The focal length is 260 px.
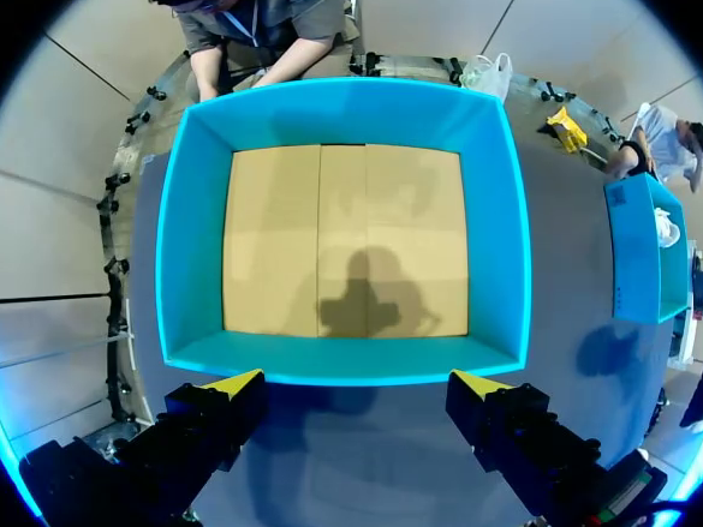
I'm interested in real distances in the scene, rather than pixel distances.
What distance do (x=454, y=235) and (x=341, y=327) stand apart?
0.202 m

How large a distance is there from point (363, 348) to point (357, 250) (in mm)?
130

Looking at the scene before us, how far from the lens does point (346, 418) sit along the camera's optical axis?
33.0 cm

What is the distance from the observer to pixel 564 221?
0.341 m

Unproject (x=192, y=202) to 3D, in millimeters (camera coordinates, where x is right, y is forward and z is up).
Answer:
(-196, 264, 78)

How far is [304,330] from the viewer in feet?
1.098

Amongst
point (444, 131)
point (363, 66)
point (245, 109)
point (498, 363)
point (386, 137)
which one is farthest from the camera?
point (363, 66)

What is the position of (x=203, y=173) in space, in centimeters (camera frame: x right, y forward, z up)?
(-19.5, 28.1, 12.1)

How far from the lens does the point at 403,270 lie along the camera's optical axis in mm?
337

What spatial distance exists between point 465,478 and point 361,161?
23.20 inches

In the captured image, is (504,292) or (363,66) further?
(363,66)

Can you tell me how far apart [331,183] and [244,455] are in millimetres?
483

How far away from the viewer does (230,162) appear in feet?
1.135

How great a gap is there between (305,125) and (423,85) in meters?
0.160

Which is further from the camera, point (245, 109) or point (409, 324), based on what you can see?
point (409, 324)

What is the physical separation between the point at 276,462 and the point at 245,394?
394 mm

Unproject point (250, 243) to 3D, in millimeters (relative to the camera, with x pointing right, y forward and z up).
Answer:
(-144, 344, 30)

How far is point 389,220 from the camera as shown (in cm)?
34.1

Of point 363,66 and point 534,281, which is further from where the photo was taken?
point 363,66

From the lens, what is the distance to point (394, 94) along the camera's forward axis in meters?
0.230

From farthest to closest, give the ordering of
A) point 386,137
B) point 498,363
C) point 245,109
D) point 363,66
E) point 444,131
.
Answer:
point 363,66
point 386,137
point 444,131
point 245,109
point 498,363

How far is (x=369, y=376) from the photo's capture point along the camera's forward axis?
0.662ft

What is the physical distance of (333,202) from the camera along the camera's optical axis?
34.4cm
